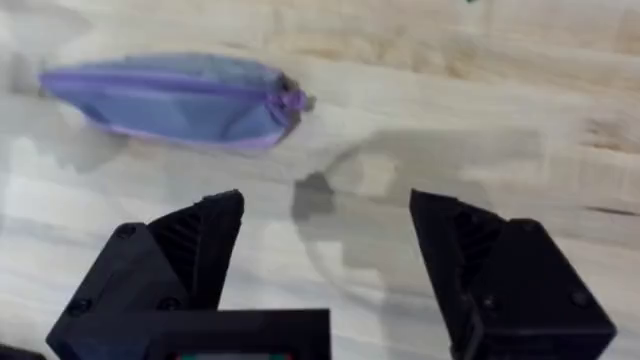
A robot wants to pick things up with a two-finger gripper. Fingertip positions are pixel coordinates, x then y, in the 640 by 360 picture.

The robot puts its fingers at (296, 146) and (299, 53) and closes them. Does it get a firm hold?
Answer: No

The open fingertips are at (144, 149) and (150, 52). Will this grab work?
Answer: Yes

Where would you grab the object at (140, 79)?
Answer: [[142, 147], [160, 53]]

